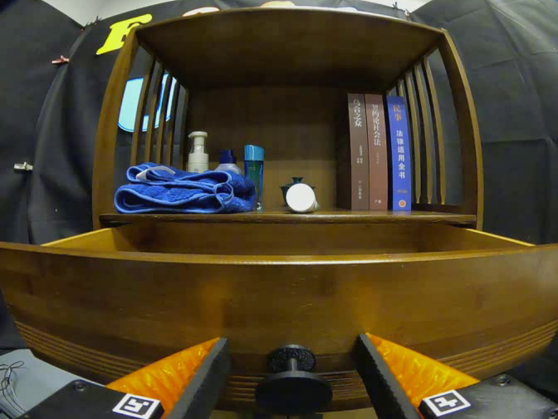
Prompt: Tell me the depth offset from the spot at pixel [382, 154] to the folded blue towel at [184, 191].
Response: -6.4 inches

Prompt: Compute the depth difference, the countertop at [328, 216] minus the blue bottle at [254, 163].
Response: -8.4 inches

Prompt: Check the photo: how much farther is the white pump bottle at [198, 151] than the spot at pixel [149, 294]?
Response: 16.2 inches

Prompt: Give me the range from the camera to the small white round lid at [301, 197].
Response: 13.7 inches

